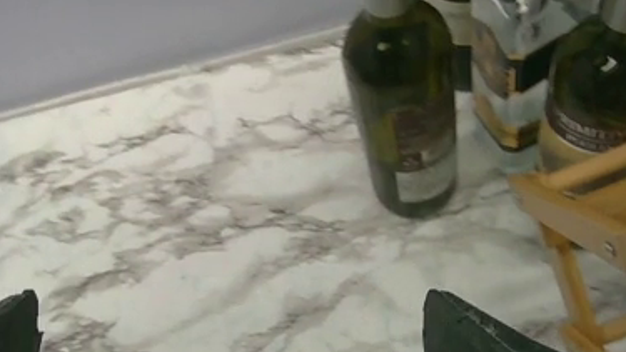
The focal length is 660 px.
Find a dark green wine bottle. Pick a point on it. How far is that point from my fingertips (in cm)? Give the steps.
Where the fingertips would meet: at (228, 310), depth ≈ 14.9 cm
Dark green wine bottle: at (399, 44), depth ≈ 40.8 cm
Ahead = object depth - fingertip depth = 40.8 - 14.9 = 25.9 cm
Right of the fingertips ≈ 9.7 cm
Down from the fingertips ≈ -13.3 cm
Total distance = √(ahead² + right² + down²) = √(25.9² + 9.7² + (-13.3)²) = 30.7 cm
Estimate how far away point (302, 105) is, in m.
0.671
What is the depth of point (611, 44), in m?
0.357
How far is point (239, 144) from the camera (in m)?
0.672
